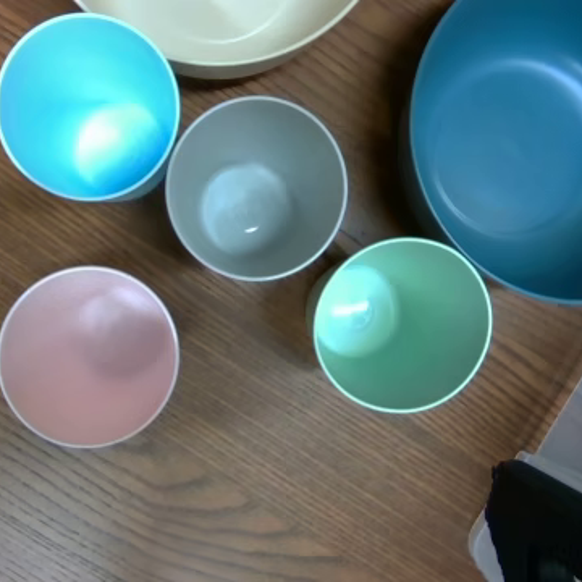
### Suppose the gripper extends 40 cm forward. Do the fingertips end up short of the point level with the blue bowl at <84, 97>? Answer yes or no.
No

### Going sideways, which direction moves the gripper away from the green cup at <398, 309>: right or left?
Left

### Based on this camera view, which vertical direction (up or down) moves the gripper toward the blue bowl at <84, 97>?
Up

### Along the image's horizontal axis, which side of the jaws does the blue bowl at <84, 97> fall on?
Left

### Is it more than 30 cm in a straight line from the gripper's fingertips to the pink cup at <89, 354>? Answer yes or no.
No

### For moving the green cup at <398, 309> to the blue bowl at <84, 97>, state the direction in the image: up or down.
Up

